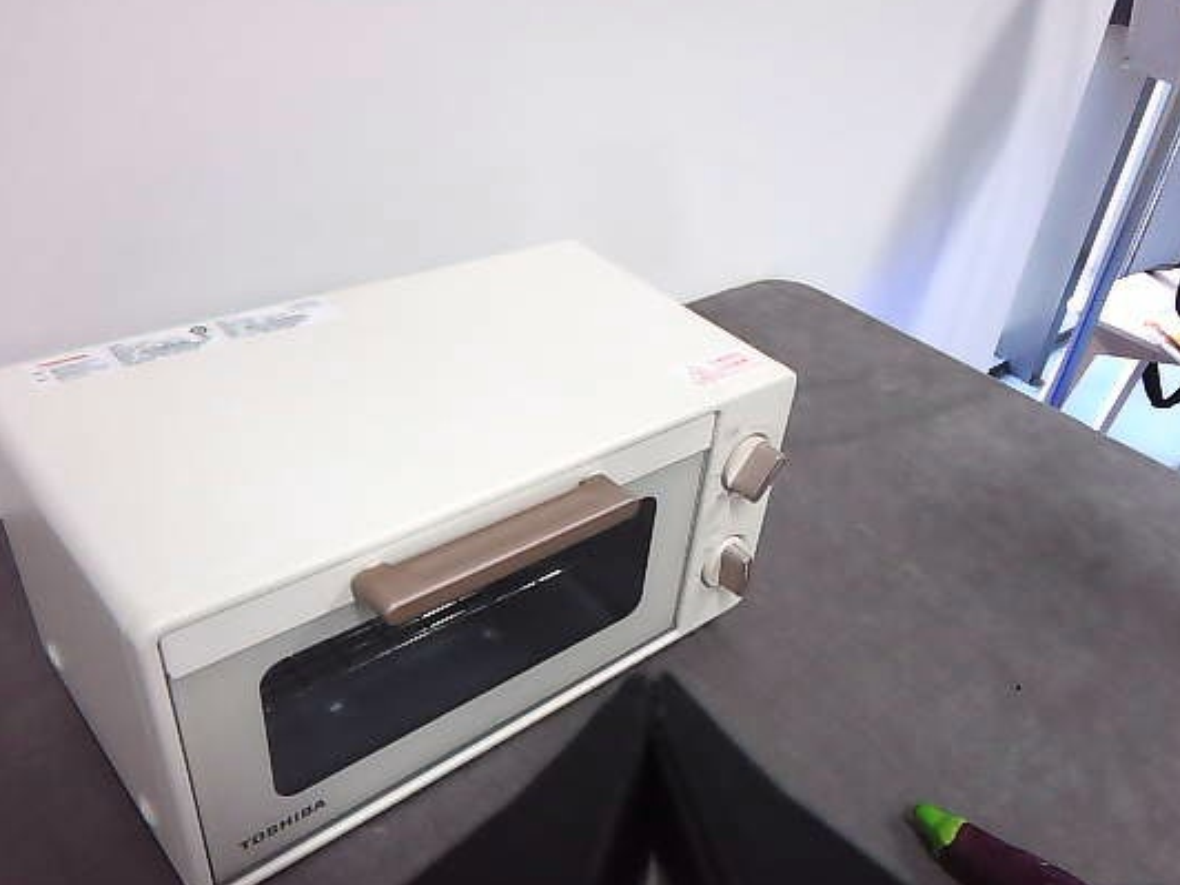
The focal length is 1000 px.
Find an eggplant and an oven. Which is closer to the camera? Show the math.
Eggplant: pixel (992, 857), depth ≈ 53.3 cm
Oven: pixel (391, 529), depth ≈ 41.4 cm
Comparison: 41.4 < 53.3
Answer: oven
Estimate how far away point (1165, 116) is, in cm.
119.3
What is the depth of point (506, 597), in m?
0.497
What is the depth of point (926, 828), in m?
0.561
